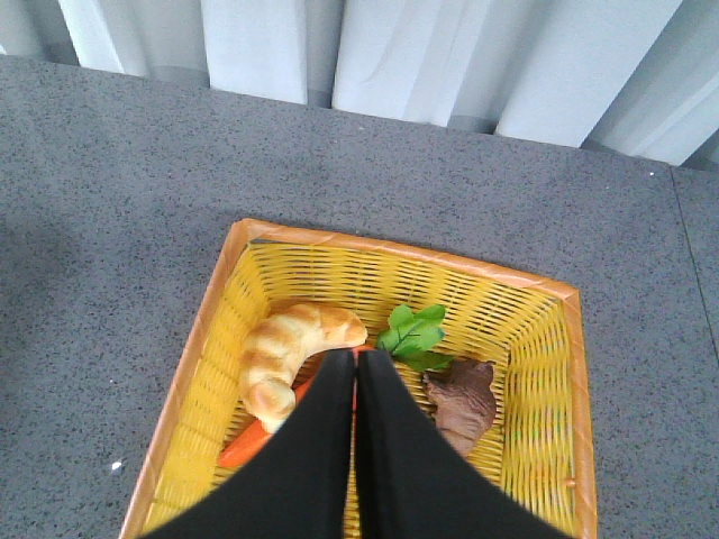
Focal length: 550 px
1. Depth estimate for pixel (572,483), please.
369 mm.
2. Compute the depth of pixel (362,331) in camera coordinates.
440 mm.
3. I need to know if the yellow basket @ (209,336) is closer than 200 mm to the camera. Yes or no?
No.
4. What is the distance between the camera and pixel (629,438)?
456 mm.
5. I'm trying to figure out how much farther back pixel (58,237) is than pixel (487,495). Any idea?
421 mm.
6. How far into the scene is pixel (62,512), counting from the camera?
382 mm.
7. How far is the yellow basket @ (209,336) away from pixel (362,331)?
119 mm.
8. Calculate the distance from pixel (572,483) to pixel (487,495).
354 mm.
